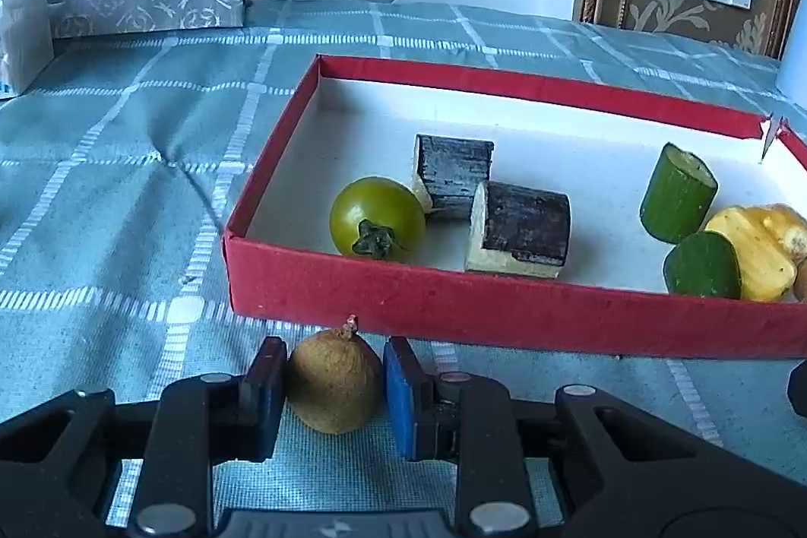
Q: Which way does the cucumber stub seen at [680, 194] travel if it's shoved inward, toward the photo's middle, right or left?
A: Left
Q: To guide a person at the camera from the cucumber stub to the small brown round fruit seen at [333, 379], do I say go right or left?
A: Left
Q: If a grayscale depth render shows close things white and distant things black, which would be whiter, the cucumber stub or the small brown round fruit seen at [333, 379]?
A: The small brown round fruit
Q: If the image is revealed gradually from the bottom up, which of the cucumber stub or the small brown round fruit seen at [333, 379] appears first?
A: The small brown round fruit
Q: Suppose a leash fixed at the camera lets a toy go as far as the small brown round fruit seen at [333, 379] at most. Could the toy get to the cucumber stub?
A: No
